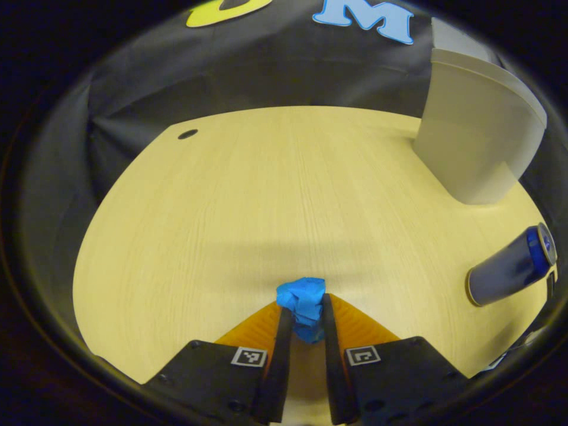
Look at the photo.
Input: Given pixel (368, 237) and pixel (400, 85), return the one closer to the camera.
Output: pixel (368, 237)
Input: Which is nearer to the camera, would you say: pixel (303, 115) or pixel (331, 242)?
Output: pixel (331, 242)
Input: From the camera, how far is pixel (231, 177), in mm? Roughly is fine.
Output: 307
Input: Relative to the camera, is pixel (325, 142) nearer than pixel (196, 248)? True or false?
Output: false
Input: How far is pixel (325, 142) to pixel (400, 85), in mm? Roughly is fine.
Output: 426
